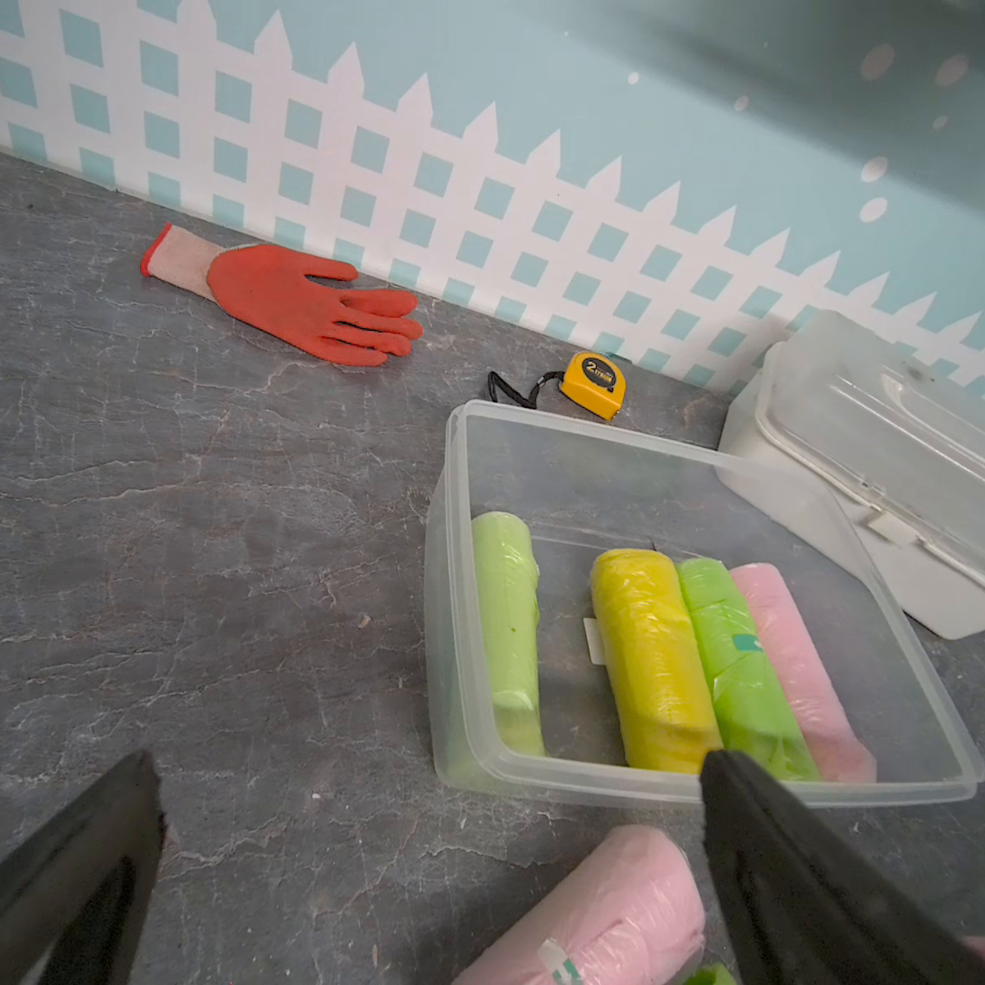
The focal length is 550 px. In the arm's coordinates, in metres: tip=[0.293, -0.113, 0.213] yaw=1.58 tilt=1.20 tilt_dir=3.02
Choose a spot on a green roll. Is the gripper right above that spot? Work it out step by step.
Green roll: at (758, 726)
Spot straight below the gripper: (284, 907)
Gap right in the image ~ 0.253 m
Gap up in the image ~ 0.081 m
Image right, in the arm's axes = (cos(yaw), sin(yaw)) = (cos(1.58), sin(1.58)) = (-0.009, 1.000)
Image up, in the arm's axes = (-sin(yaw), cos(yaw)) = (-1.000, -0.009)
Move = gap right * image right + gap up * image up = 0.253 * (-0.009, 1.000) + 0.081 * (-1.000, -0.009) = (-0.083, 0.252) m
Goal = tip + move = (0.293, -0.113) + (-0.083, 0.252) = (0.210, 0.139) m
Distance to move = sqrt((-0.083)**2 + 0.252**2) = 0.265 m
Lined up (within 0.02 m)? 0.265 >= 0.02, so no
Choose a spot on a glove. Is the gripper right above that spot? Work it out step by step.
Glove: at (343, 326)
Spot straight below the gripper: (284, 907)
Gap right in the image ~ -0.012 m (measured in the arm's xy plane; from this camera angle, the point appears right of the landing spot)
Gap up in the image ~ 0.369 m
Image right, in the arm's axes = (cos(yaw), sin(yaw)) = (cos(1.58), sin(1.58)) = (-0.009, 1.000)
Image up, in the arm's axes = (-sin(yaw), cos(yaw)) = (-1.000, -0.009)
Move = gap right * image right + gap up * image up = -0.012 * (-0.009, 1.000) + 0.369 * (-1.000, -0.009) = (-0.369, -0.015) m
Goal = tip + move = (0.293, -0.113) + (-0.369, -0.015) = (-0.076, -0.128) m
Distance to move = sqrt((-0.369)**2 + (-0.015)**2) = 0.369 m
Lined up (within 0.02 m)? 0.369 >= 0.02, so no
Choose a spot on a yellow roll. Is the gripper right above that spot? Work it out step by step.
Yellow roll: at (639, 603)
Spot straight below the gripper: (284, 907)
Gap right in the image ~ 0.186 m
Gap up in the image ~ 0.141 m
Image right, in the arm's axes = (cos(yaw), sin(yaw)) = (cos(1.58), sin(1.58)) = (-0.009, 1.000)
Image up, in the arm's axes = (-sin(yaw), cos(yaw)) = (-1.000, -0.009)
Move = gap right * image right + gap up * image up = 0.186 * (-0.009, 1.000) + 0.141 * (-1.000, -0.009) = (-0.143, 0.185) m
Goal = tip + move = (0.293, -0.113) + (-0.143, 0.185) = (0.150, 0.072) m
Distance to move = sqrt((-0.143)**2 + 0.185**2) = 0.234 m
Lined up (within 0.02 m)? 0.234 >= 0.02, so no
